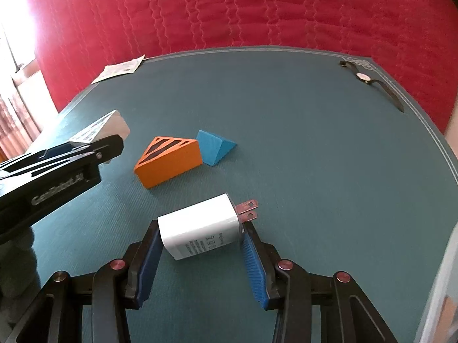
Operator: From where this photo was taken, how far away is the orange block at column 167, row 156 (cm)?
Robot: 17.0 centimeters
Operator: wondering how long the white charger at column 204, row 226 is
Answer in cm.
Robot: 5.7 centimeters
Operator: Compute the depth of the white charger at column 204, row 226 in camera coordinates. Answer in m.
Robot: 0.106 meters
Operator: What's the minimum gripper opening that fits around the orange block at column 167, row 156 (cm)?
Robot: 4.0 centimeters
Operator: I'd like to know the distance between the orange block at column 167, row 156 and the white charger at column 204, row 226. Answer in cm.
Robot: 8.2 centimeters
